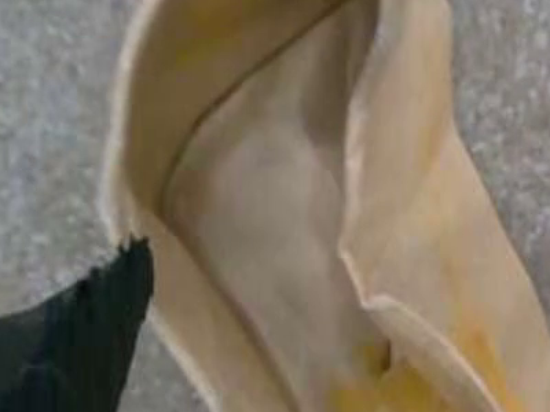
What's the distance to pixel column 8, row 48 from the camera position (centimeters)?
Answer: It's about 19 centimetres away.
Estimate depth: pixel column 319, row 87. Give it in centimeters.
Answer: It's 20 centimetres away.
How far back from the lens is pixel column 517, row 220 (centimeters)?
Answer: Its depth is about 22 centimetres.
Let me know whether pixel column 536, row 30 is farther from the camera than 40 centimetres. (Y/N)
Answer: N.
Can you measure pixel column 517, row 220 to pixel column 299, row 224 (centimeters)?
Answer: The distance is about 8 centimetres.
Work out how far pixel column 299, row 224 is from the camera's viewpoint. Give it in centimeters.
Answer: Somewhere near 20 centimetres.
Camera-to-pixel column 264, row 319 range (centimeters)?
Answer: 20 centimetres from the camera.
